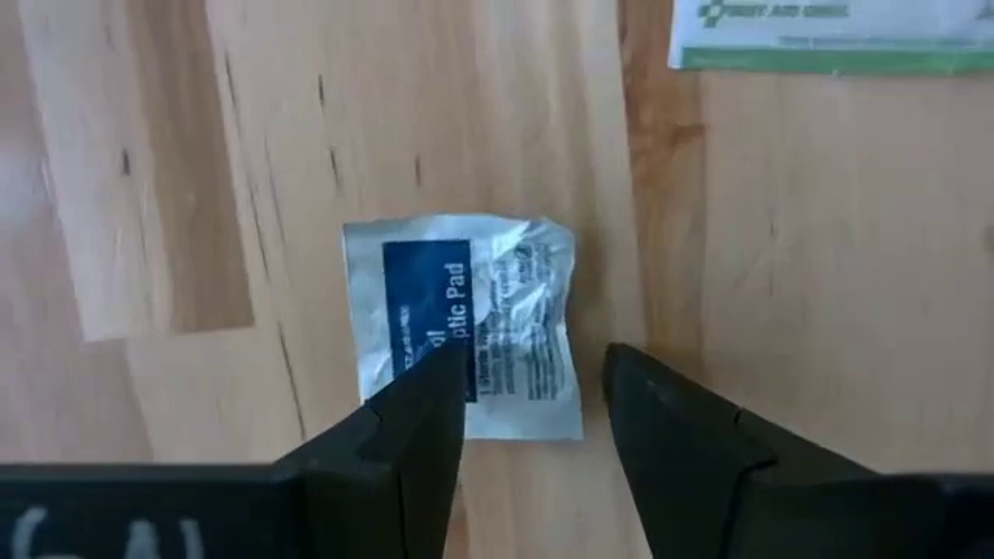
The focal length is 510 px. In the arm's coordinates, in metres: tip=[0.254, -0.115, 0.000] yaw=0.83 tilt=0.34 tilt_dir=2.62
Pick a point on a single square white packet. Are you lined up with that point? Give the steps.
Single square white packet: pixel (465, 323)
Spot straight below the gripper: (546, 371)
Offset right in the image ≈ -0.017 m
Offset up in the image ≈ 0.011 m
Image right, in the arm's axes = (cos(yaw), sin(yaw)) = (cos(0.83), sin(0.83)) = (0.675, 0.738)
Image up, in the arm's axes = (-sin(yaw), cos(yaw)) = (-0.738, 0.675)
Move = offset right × image right + offset up × image up = -0.017 × (0.675, 0.738) + 0.011 × (-0.738, 0.675) = (-0.020, -0.005) m
New position = tip + move = (0.254, -0.115) + (-0.020, -0.005) = (0.234, -0.120) m
Length of the move = √((-0.020)² + (-0.005)²) = 0.021 m
Lined up (within 0.02 m)? 0.021 ≥ 0.02, so no
